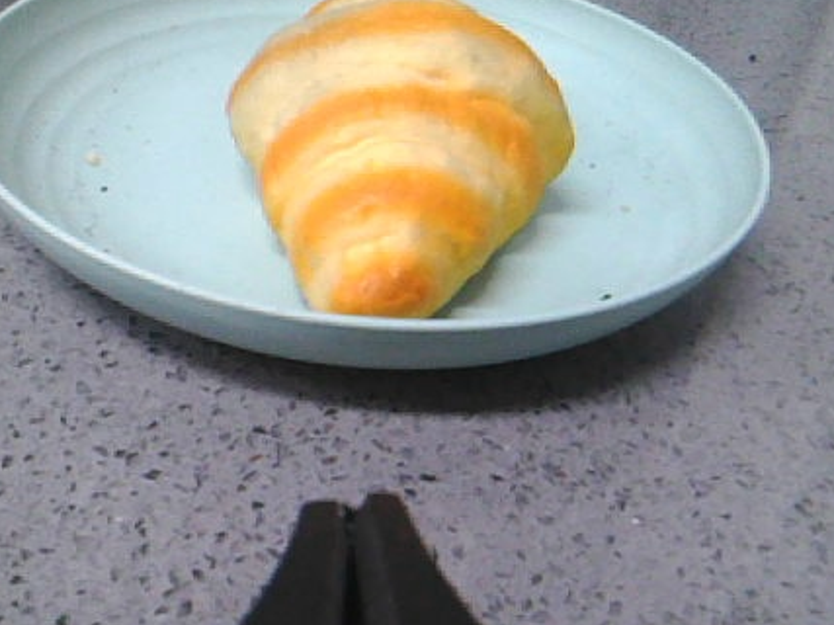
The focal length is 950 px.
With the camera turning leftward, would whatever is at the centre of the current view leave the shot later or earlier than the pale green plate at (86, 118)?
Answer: Earlier
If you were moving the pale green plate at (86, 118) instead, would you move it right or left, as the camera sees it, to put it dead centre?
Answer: Right
